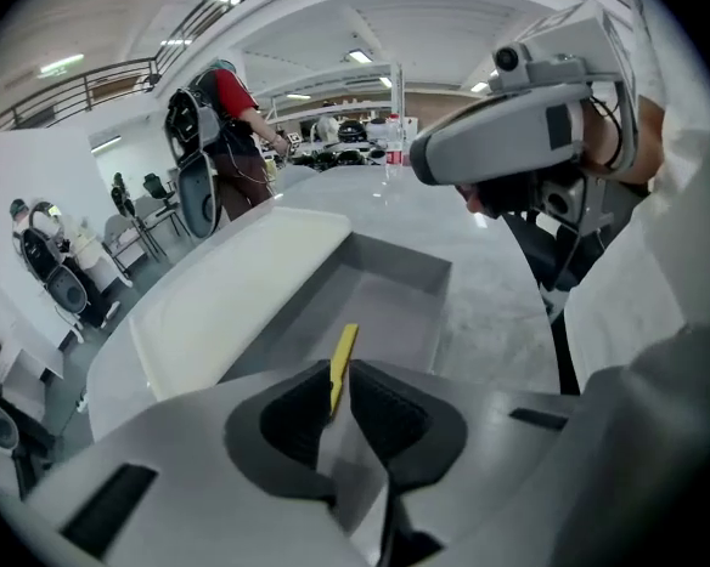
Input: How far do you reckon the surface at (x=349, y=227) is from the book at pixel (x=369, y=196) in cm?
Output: Not visible
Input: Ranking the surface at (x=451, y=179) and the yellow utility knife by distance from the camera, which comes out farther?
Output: yellow utility knife
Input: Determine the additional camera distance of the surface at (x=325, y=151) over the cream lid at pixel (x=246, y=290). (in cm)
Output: 181.9
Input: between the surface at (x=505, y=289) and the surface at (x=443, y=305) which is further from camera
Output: surface at (x=505, y=289)
